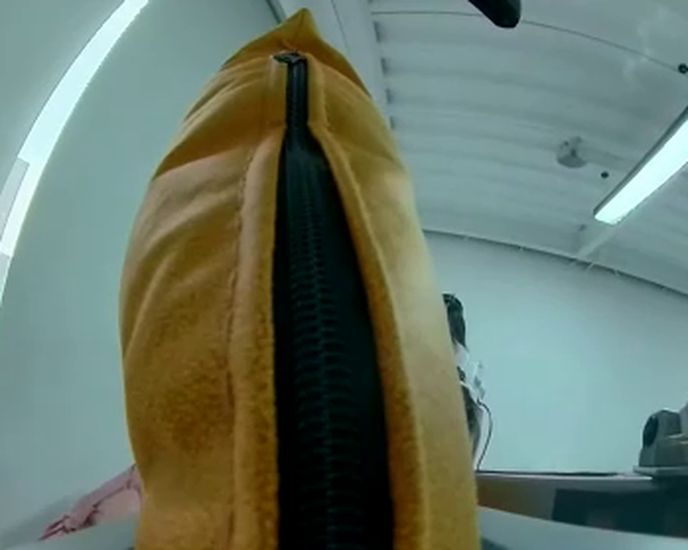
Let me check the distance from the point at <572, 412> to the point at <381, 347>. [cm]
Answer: 341.5 centimetres.
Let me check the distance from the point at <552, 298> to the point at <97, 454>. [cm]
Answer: 358.6 centimetres.
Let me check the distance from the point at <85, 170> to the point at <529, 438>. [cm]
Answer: 341.0 centimetres.
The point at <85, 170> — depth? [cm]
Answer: 51.3 centimetres.
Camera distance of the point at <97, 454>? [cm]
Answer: 52.0 centimetres.
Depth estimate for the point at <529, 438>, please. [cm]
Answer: 232.7 centimetres.
